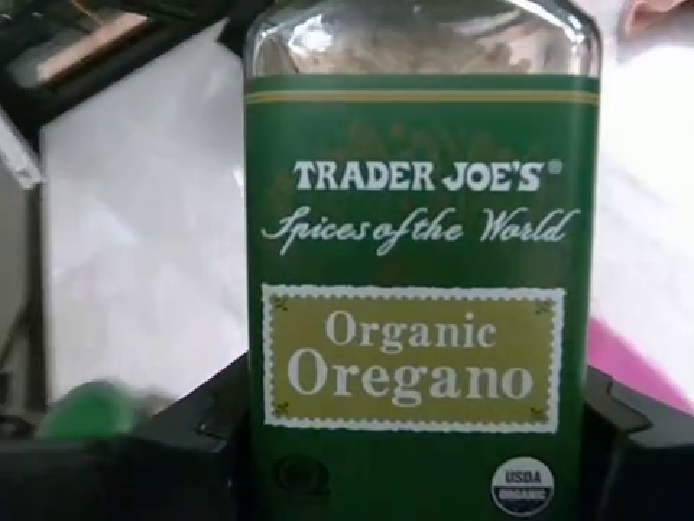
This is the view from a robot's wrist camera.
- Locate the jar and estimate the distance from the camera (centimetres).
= (421,248), 6 cm
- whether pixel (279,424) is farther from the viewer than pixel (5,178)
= No
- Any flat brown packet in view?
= No
